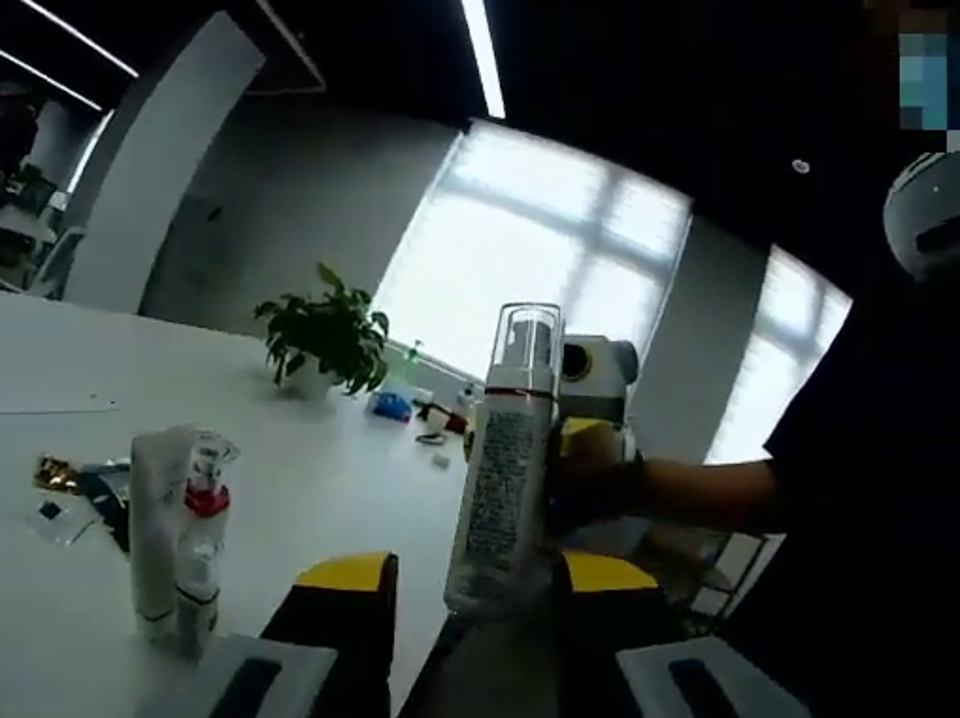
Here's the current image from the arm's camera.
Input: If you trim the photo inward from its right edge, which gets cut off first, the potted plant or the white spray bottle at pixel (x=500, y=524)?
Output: The white spray bottle.
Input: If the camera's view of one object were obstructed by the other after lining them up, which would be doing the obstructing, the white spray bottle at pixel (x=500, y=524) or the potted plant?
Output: The white spray bottle.
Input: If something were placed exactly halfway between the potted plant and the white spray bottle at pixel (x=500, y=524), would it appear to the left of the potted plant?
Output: No.
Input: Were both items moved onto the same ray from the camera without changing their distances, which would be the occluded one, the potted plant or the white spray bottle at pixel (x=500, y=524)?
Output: The potted plant.
